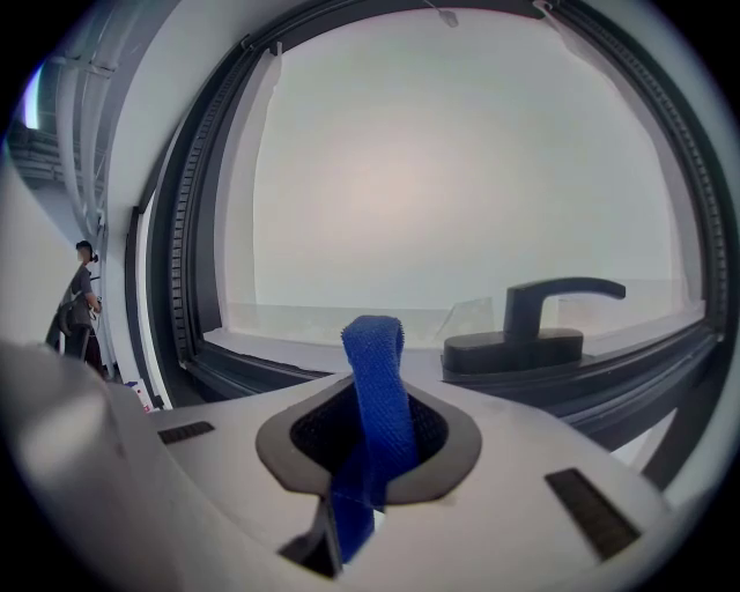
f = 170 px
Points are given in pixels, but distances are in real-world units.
How far is the spot at pixel (508, 191) located from the spot at pixel (378, 179)? Answer: approx. 12.6 cm
Could you tell me how far apart the spot at pixel (448, 201) and the spot at pixel (415, 228) really are? Answer: approx. 3.9 cm
Find which of the spot at pixel (239, 340) and the spot at pixel (378, 179) lies farther from the camera. Answer: the spot at pixel (239, 340)
Please compare the spot at pixel (252, 263) and the spot at pixel (428, 331) and say which is nearer to the camera. Answer: the spot at pixel (428, 331)
distance camera the spot at pixel (415, 228) Answer: approx. 15.3 cm
How far does the spot at pixel (448, 201) lie from the point of view of this shot? Answer: approx. 14.2 cm
Could you estimate how far the spot at pixel (508, 191) is from the camera? Answer: approx. 12.4 cm
How far off is the spot at pixel (428, 331) from the spot at pixel (239, 340)? Answer: approx. 23.9 cm
